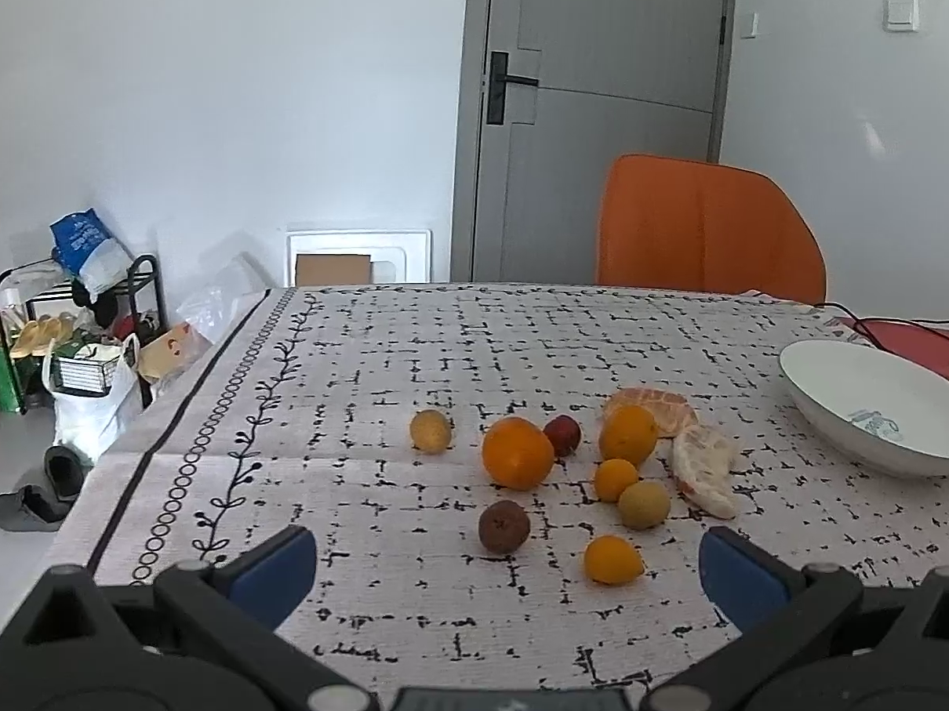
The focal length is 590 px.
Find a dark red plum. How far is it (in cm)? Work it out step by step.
Pixel: (503, 526)
Opposite edges: (479, 540), (528, 515)
Apparent span = √((528 − 479)² + (540 − 515)²) = 55 px
Physical span ≈ 2.7 cm
Distance = focal length × physical span ÷ apparent span = 590 × 2.7 ÷ 55 = 29.0 cm
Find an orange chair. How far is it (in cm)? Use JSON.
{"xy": [705, 222], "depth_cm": 97.9}
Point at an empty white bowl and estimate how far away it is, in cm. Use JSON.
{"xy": [886, 407], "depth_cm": 45.0}
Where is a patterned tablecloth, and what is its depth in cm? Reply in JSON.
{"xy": [359, 371], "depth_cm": 44.6}
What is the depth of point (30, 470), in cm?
137.1
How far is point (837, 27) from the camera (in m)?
1.118
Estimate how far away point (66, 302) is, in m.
1.547
